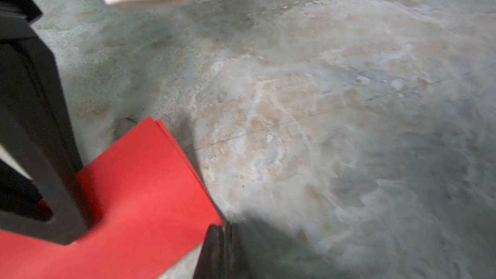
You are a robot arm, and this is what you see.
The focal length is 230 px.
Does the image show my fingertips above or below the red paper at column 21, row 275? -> above
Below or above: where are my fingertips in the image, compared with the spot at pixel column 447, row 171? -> below
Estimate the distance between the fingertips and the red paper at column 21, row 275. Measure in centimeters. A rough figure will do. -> 9
